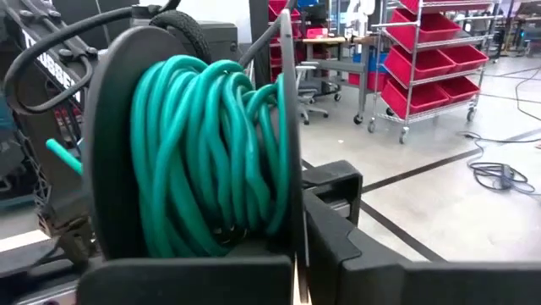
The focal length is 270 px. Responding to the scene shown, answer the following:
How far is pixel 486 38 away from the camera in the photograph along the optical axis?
295.5 cm

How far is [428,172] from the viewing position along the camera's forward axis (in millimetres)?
2211

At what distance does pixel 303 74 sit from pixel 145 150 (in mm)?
3639

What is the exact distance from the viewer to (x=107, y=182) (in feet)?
0.251

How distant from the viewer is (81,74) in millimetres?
268

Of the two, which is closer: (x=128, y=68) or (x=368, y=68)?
(x=128, y=68)

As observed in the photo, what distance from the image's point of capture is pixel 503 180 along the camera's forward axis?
201.7 centimetres

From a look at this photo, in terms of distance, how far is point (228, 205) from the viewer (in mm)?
86

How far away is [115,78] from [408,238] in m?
1.762

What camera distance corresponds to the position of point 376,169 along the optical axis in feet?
7.552

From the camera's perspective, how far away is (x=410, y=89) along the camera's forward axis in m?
2.609

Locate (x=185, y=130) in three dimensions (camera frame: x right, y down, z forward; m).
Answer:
(-0.027, -0.007, 0.085)

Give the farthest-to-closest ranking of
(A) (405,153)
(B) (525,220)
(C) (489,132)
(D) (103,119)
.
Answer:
1. (C) (489,132)
2. (A) (405,153)
3. (B) (525,220)
4. (D) (103,119)

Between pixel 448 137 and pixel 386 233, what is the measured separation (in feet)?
5.861

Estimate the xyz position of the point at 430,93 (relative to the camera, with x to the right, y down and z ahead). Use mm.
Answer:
(1653, -629, 2821)

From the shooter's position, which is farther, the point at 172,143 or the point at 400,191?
the point at 400,191

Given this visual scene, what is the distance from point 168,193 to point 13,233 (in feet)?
8.052
